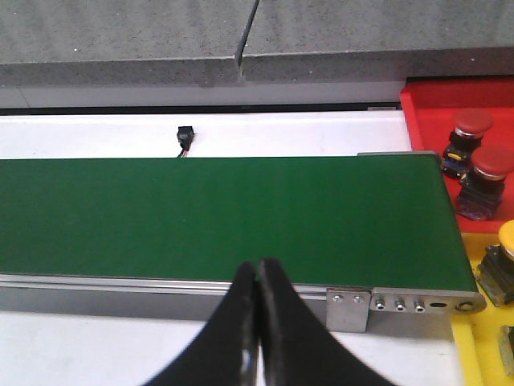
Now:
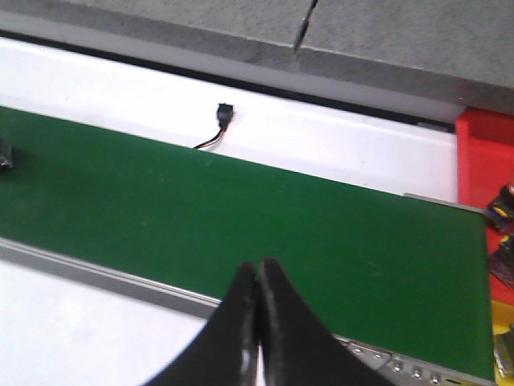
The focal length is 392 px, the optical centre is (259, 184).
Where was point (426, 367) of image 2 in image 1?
[407, 294]
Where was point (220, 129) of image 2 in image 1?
[182, 148]
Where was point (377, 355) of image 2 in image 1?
[357, 297]
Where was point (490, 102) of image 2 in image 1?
[423, 68]
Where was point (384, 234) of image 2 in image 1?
[345, 190]
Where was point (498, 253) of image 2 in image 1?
[461, 192]
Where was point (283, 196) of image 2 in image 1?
[244, 178]
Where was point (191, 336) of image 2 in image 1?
[176, 336]
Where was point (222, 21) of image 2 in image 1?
[168, 51]
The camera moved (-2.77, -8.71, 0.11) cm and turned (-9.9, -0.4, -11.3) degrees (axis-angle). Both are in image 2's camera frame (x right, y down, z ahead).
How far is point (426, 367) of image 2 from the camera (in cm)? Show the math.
Same point in image 1: (407, 294)
Lens distortion: small
With the camera's turn undone = (407, 294) rotated by (9.9, 0.4, 11.3) degrees = (387, 250)
Disparity in y = 250 - 367 = -117 px
Pixels from centre = 250 - 184 = 66 px
Depth = (focal length * move down - pixels from centre * move ahead) / disparity = (392 * (-8.71) - 66 * 0.11) / (-117) = (-3414.32 - 7.26) / (-117) = -3421.58 / (-117) = 29.2 cm
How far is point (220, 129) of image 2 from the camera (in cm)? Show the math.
Same point in image 1: (182, 148)
Lens distortion: small
With the camera's turn undone = (182, 148) rotated by (9.9, 0.4, 11.3) degrees = (198, 64)
Disparity in y = 64 - 129 = -65 px
Pixels from centre = 64 - 184 = -120 px
Depth = (focal length * move down - pixels from centre * move ahead) / disparity = (392 * (-8.71) - (-120) * 0.11) / (-65) = (-3414.32 - (-13.2)) / (-65) = -3401.12 / (-65) = 52.3 cm
